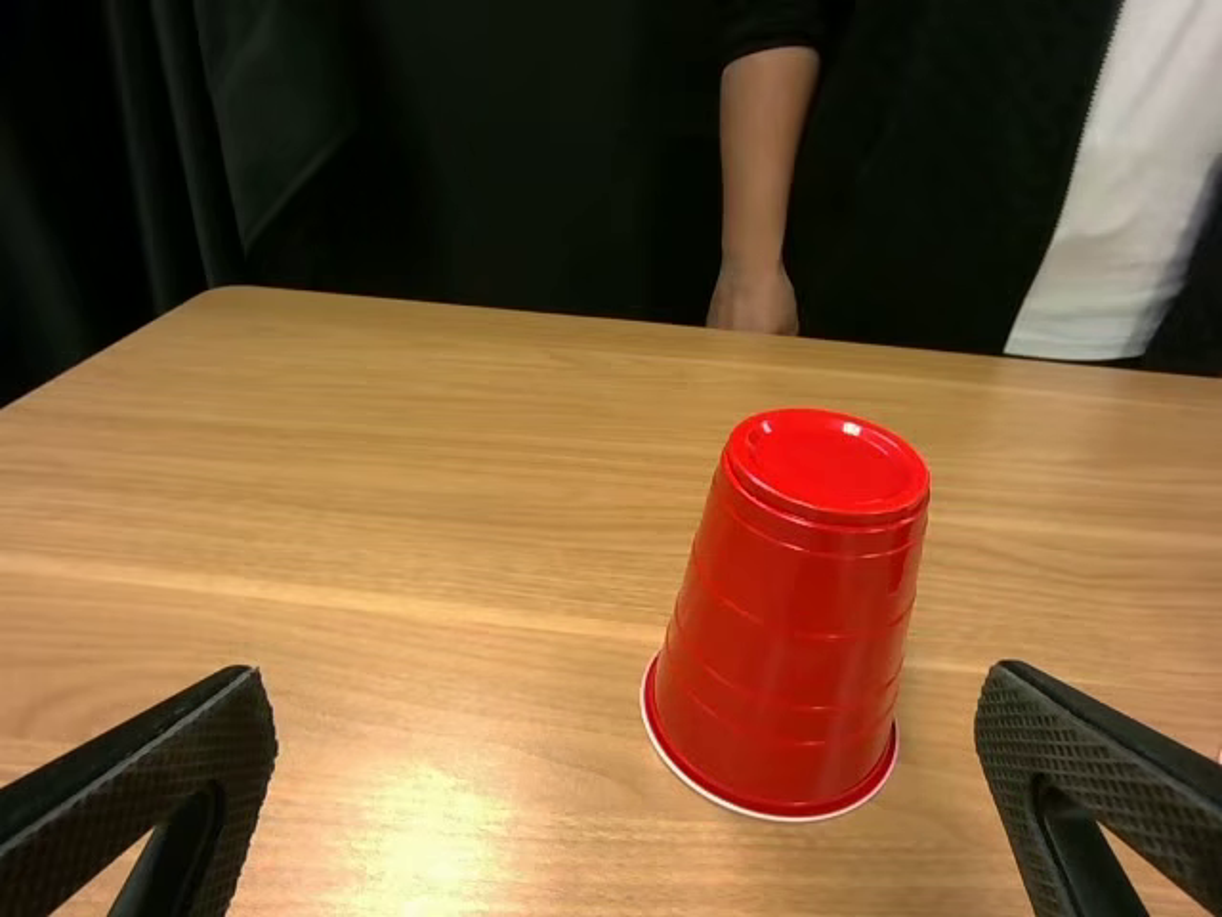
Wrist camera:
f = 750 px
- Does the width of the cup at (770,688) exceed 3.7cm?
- Yes.
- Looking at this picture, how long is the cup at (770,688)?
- About 13.5cm.
